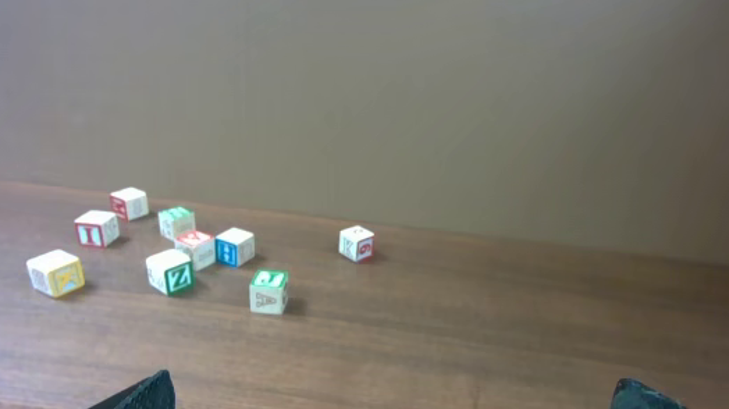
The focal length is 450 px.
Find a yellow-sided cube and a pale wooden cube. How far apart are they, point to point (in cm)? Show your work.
Yellow-sided cube: pixel (54, 269), depth ~ 40.4 cm
Pale wooden cube: pixel (169, 265), depth ~ 43.0 cm
Gap in the image plane ~ 9.1 cm
Depth gap = 43.0 - 40.4 = 2.6 cm
Straight-line distance = sqrt(gap in the image plane**2 + depth gap**2) = sqrt(9.1**2 + 2.6**2) = 9.5 cm
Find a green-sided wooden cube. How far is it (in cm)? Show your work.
Pixel: (267, 290)
Edge pixels: (269, 270), (269, 313)
Size in the image = 313 - 270 = 43 px
Real size ~ 4.0 cm
Distance from the camera = focal length * real size / size in the image = 450 * 4.0 / 43 = 41.9 cm
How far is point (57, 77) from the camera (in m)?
0.58
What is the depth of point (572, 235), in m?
0.64
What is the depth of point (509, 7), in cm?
52.6
